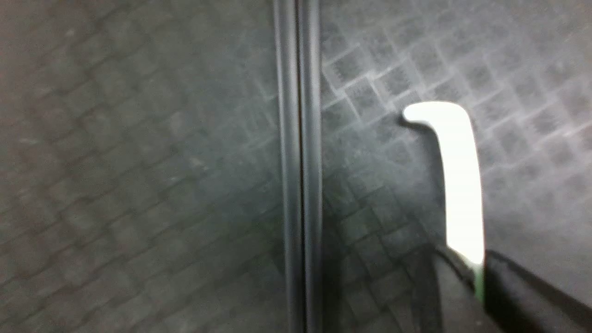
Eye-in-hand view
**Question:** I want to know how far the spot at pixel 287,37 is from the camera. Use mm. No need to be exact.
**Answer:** About 132 mm.

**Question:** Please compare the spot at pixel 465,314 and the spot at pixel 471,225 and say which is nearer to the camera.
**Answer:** The spot at pixel 465,314.

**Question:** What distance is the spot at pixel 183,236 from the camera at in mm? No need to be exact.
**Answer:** About 137 mm.

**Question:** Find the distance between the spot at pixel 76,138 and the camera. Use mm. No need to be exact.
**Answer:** About 136 mm.

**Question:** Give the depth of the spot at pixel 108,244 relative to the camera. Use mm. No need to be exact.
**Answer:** About 139 mm.

